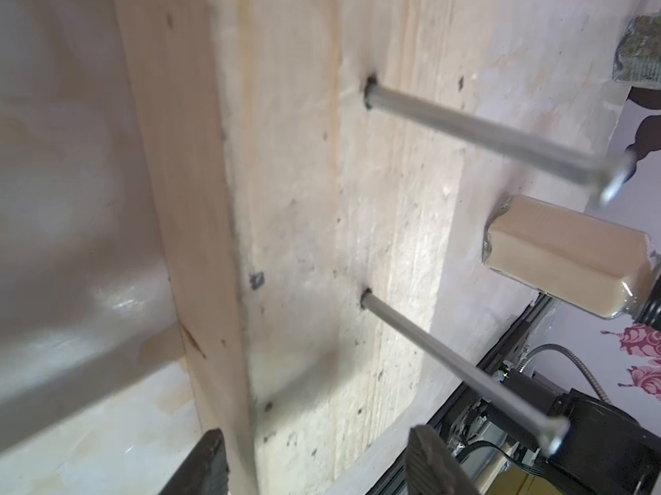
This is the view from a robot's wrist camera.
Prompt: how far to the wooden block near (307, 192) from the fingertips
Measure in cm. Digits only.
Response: 6.6

